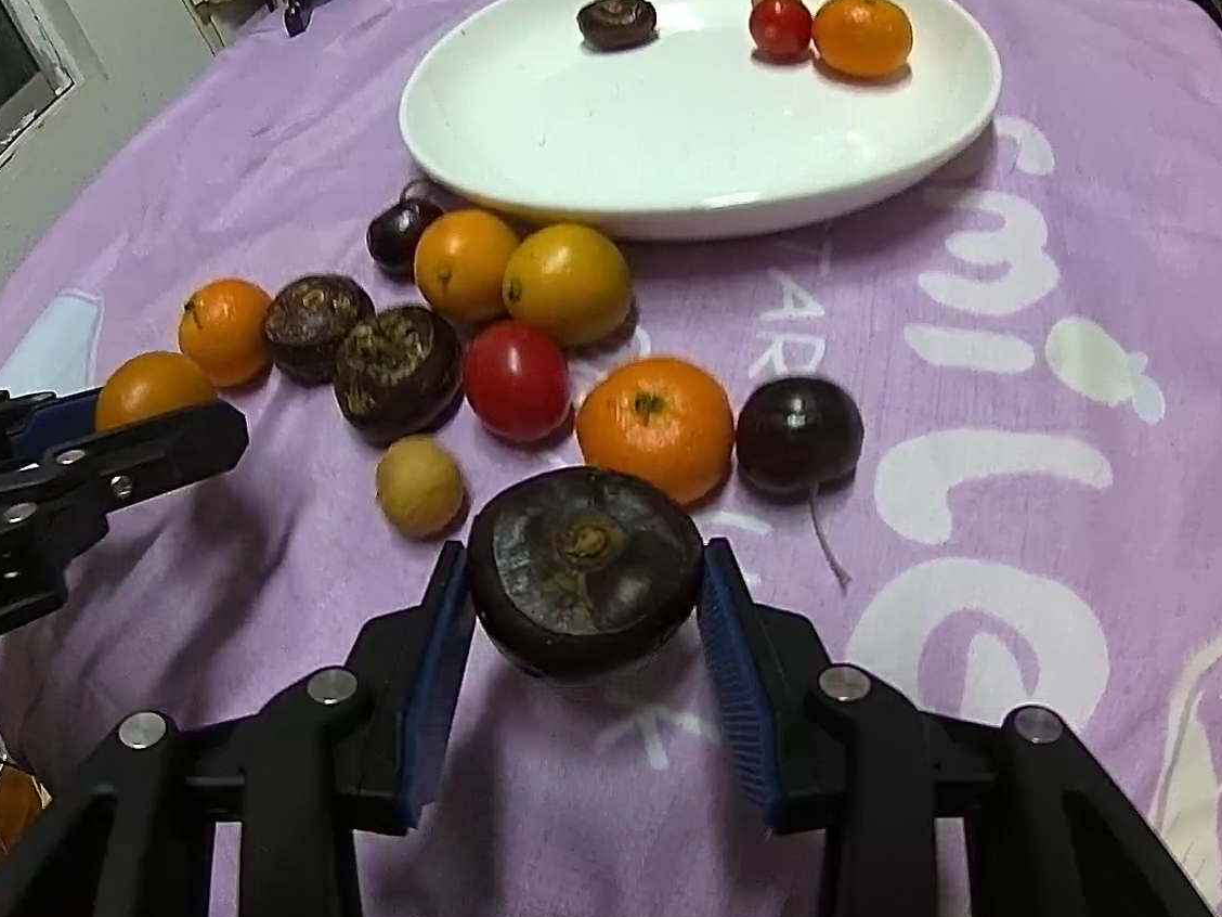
Once the photo is flipped left to right, which side of the frame holds the small yellow fruit @ (423,492), left or right?
right
A shout from the camera bounces off each object. Which of the small yellow fruit @ (423,492) or the dark fruit @ (585,565) sends its echo back quicker?
the dark fruit
The small yellow fruit @ (423,492) would fall on which page of a book spread, right or left, if the image is printed as-is?
left
